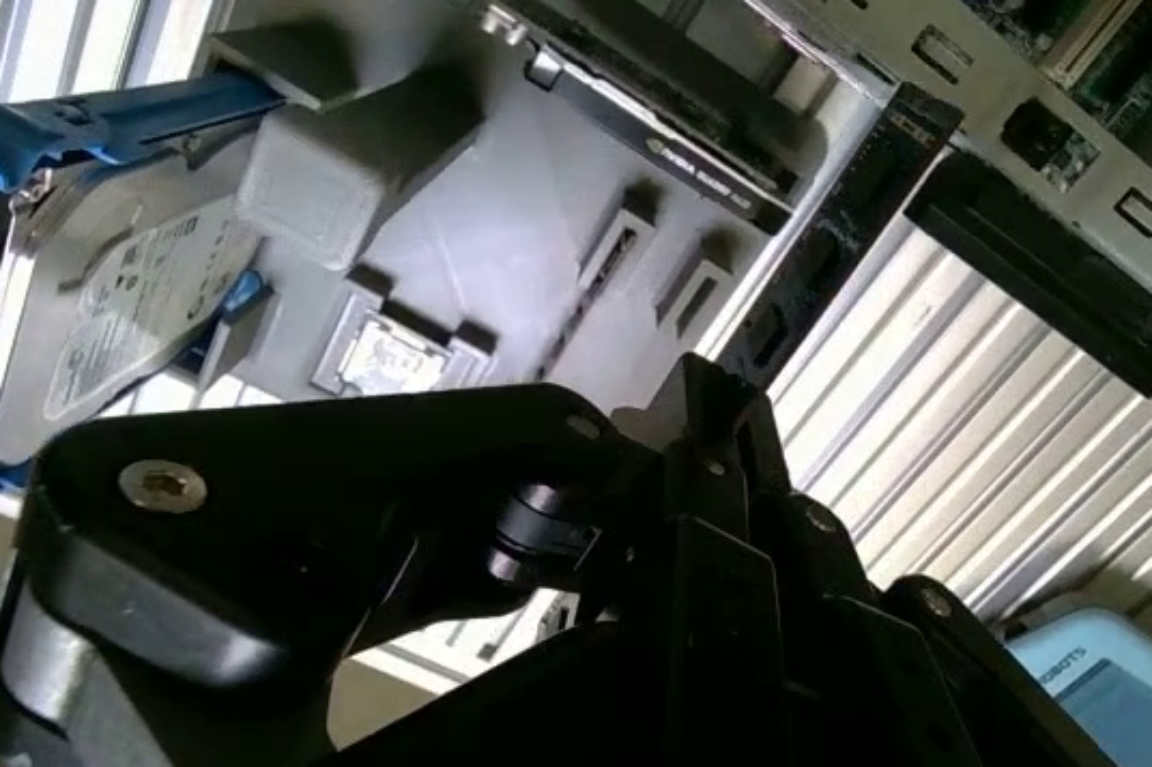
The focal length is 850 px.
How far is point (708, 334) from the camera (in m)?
0.362
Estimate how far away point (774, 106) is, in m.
0.315
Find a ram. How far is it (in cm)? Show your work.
Position in the image: (858, 205)
Endpoints: (739, 370), (935, 98)
Size in the image = √((935 − 739)² + (370 − 98)²) = 335 px
Real size ≈ 5.4 cm
Distance from the camera = focal length × real size ÷ size in the image = 850 × 5.4 ÷ 335 = 13.7 cm
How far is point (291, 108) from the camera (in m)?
0.191
